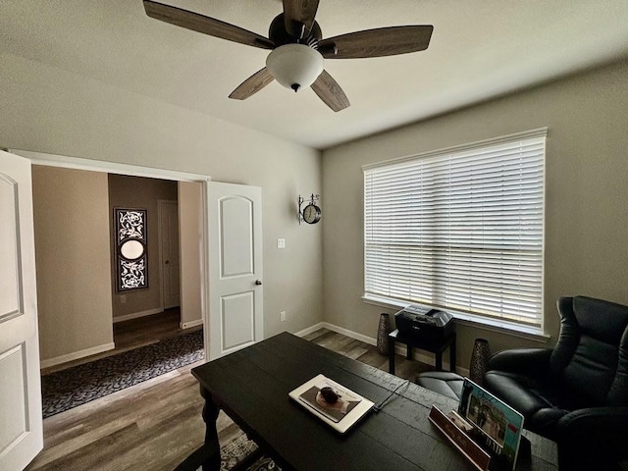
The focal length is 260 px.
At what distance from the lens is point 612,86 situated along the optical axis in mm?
1901

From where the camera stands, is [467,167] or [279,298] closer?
[467,167]

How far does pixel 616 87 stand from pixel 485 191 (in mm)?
1052

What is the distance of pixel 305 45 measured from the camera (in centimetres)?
117

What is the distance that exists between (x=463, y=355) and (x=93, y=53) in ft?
13.1

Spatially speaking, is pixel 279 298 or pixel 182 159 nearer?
pixel 182 159

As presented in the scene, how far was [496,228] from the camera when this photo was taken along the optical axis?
2.43 m

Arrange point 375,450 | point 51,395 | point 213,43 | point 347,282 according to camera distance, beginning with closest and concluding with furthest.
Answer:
point 375,450 → point 213,43 → point 51,395 → point 347,282

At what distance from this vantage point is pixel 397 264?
318cm

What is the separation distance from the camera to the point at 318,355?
169 centimetres

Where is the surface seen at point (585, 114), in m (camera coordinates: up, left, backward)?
(0.94, -2.10, -2.01)

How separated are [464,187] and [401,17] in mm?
1714

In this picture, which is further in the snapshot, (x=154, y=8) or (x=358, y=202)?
(x=358, y=202)

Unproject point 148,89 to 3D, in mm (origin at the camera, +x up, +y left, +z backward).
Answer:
(1244, 1411, -2211)

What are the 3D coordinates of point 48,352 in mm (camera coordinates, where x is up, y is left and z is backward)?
(-1312, 2970, -2898)

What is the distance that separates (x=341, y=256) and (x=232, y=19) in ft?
9.43

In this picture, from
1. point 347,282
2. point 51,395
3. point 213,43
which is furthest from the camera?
point 347,282

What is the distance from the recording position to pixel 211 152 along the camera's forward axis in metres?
2.76

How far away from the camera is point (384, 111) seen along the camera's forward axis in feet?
8.67

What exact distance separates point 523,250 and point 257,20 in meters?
2.70

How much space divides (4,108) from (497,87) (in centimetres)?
369

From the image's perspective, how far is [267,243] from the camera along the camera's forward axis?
10.8 feet

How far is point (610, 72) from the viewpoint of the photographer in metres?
1.90
